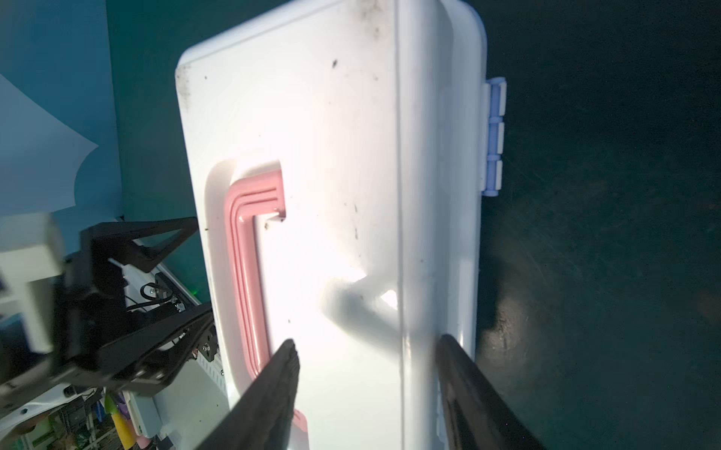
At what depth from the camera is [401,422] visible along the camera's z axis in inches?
3.52

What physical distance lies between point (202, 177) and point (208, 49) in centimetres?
5.3

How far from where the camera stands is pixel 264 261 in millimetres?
114

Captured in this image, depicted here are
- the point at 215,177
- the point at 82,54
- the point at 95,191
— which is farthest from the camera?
the point at 95,191

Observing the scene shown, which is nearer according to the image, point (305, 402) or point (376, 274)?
point (376, 274)

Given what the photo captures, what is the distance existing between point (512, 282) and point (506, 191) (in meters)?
0.062

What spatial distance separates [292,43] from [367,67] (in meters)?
0.030

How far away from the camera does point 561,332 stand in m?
0.170

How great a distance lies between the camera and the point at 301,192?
0.291 feet

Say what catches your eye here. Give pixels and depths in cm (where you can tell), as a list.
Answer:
- pink-red C-shaped handle (246,273): 12.3 cm
- lavender-blue hinge (495,136)

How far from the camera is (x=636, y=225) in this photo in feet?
0.470

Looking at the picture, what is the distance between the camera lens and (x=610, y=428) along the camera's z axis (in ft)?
0.546

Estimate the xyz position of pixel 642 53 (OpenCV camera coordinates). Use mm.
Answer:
(146, -78, 131)

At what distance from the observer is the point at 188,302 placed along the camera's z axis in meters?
0.454

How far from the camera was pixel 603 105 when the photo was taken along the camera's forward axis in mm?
141

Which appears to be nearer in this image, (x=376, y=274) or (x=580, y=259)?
(x=376, y=274)

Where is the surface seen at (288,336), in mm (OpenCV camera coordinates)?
(-32, 51, 110)
